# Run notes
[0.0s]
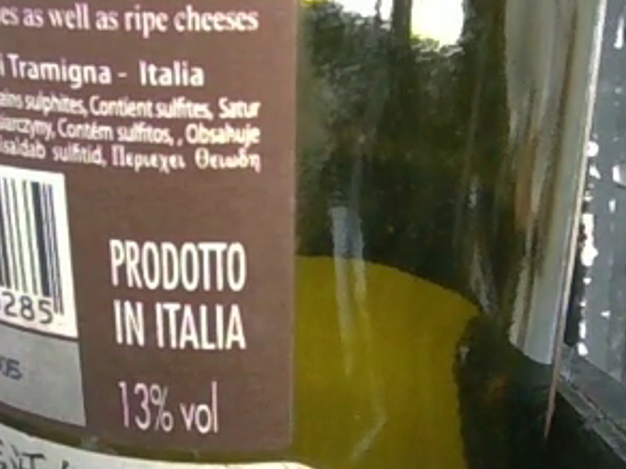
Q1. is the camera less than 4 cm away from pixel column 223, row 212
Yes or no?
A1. no

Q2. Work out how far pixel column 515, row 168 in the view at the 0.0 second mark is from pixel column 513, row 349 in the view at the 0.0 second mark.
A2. The estimated distance from pixel column 513, row 349 in the view at the 0.0 second mark to pixel column 515, row 168 in the view at the 0.0 second mark is 1.8 cm.

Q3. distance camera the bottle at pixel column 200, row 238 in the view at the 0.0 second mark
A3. Seen from the camera, the bottle at pixel column 200, row 238 in the view at the 0.0 second mark lies at a depth of 6.9 cm.

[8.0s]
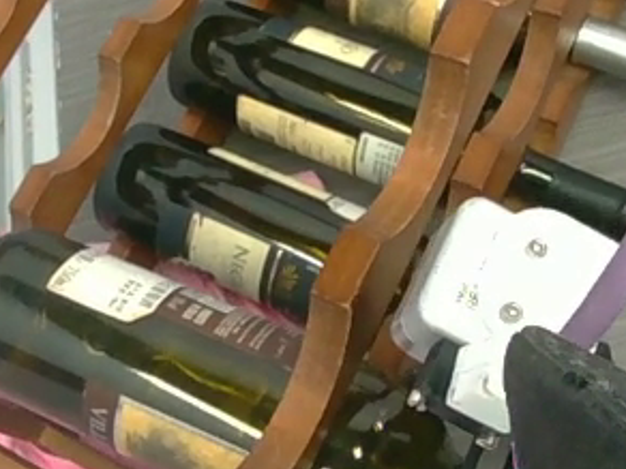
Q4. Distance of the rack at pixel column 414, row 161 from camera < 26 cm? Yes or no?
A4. no

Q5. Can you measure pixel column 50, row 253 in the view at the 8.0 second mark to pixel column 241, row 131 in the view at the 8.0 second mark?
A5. In the real scene, pixel column 50, row 253 in the view at the 8.0 second mark and pixel column 241, row 131 in the view at the 8.0 second mark are separated by 23.4 cm, point to point.

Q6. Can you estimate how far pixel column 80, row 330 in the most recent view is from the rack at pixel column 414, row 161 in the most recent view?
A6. Between the rack at pixel column 414, row 161 in the most recent view and pixel column 80, row 330 in the most recent view, the distance is 14.4 cm.

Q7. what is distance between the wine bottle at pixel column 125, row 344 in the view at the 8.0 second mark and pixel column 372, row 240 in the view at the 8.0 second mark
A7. The direct distance between the wine bottle at pixel column 125, row 344 in the view at the 8.0 second mark and pixel column 372, row 240 in the view at the 8.0 second mark works out to 10.9 cm.

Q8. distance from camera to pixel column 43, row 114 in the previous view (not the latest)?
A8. The depth at pixel column 43, row 114 in the previous view (not the latest) is 6.6 cm.

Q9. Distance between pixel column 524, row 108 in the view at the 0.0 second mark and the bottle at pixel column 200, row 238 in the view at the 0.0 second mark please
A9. In the real scene, pixel column 524, row 108 in the view at the 0.0 second mark and the bottle at pixel column 200, row 238 in the view at the 0.0 second mark are separated by 2.9 cm, point to point.

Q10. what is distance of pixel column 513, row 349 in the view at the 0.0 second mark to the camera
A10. Pixel column 513, row 349 in the view at the 0.0 second mark lies at roughly 8.7 cm from the camera.

